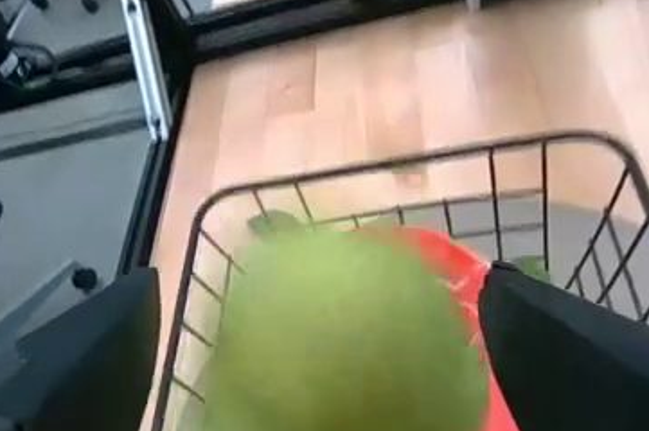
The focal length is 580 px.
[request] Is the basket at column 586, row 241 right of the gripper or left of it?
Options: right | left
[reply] right
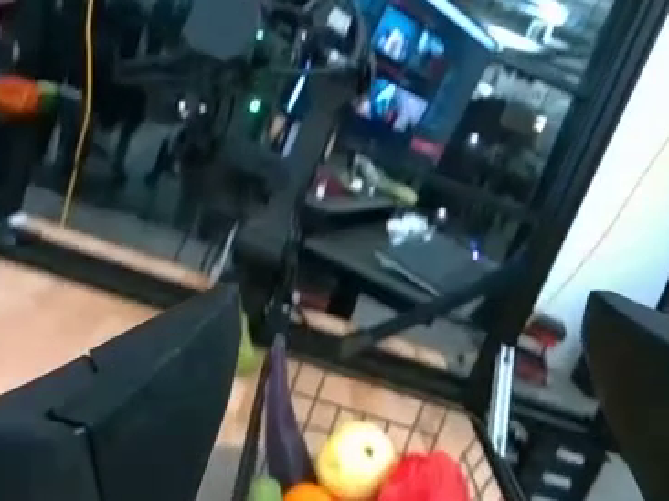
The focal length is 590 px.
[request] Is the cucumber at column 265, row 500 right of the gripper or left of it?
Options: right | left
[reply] left
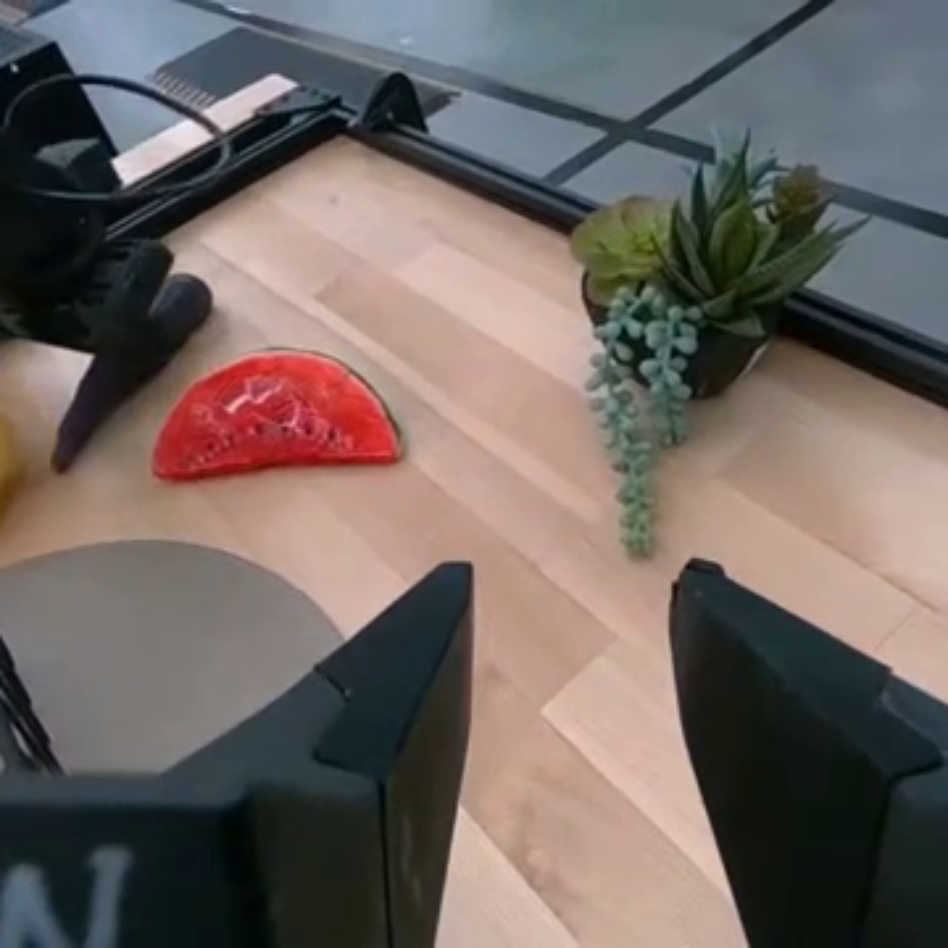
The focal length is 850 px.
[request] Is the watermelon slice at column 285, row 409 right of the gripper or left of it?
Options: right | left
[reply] left
